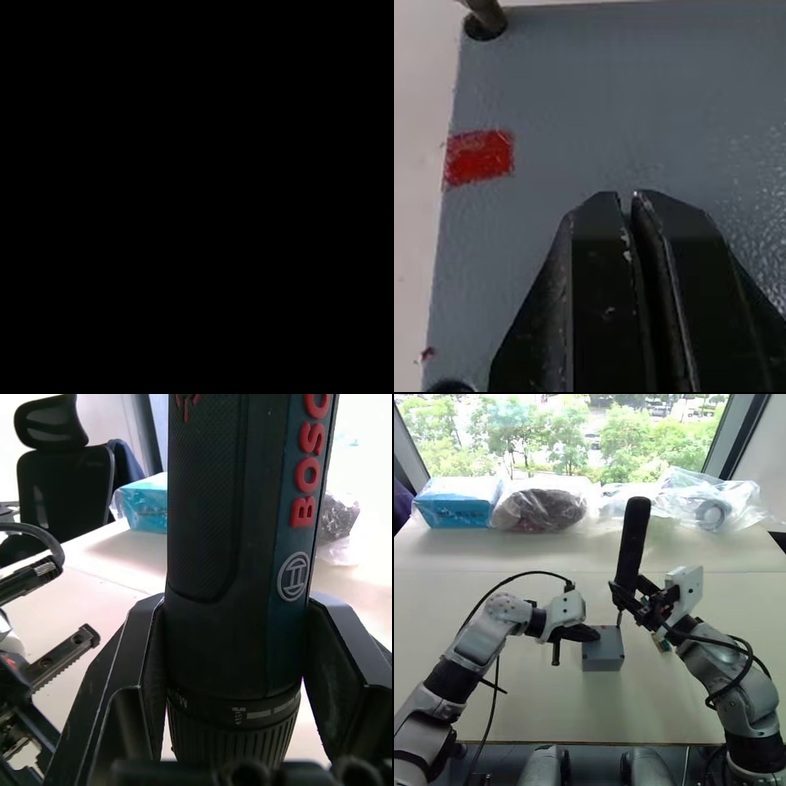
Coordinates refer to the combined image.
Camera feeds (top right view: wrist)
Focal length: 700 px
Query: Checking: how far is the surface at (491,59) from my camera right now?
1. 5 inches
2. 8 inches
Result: 1. 5 inches
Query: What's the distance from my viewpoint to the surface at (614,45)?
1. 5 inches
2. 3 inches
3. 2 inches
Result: 1. 5 inches
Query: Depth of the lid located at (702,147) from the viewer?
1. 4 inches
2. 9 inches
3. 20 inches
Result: 1. 4 inches
